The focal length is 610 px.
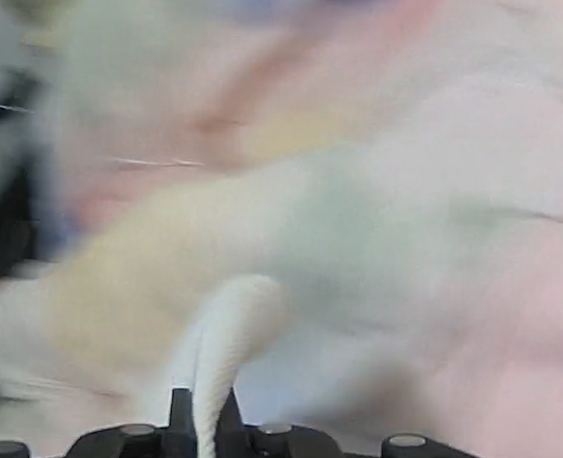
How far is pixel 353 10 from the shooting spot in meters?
0.42

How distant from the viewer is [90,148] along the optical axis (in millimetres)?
622

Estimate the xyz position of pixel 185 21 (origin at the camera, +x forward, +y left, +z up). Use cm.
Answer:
(51.2, 8.0, 18.2)

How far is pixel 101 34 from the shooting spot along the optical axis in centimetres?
56.7

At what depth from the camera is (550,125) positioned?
0.798 ft

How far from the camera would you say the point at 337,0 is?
440 millimetres

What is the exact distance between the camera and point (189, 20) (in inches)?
20.06

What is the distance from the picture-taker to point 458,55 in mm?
312

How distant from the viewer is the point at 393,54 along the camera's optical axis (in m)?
0.36

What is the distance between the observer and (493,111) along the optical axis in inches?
10.64

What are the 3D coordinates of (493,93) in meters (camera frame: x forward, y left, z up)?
(0.277, -0.103, 0.065)

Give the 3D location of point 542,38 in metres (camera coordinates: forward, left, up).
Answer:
(0.270, -0.129, 0.092)
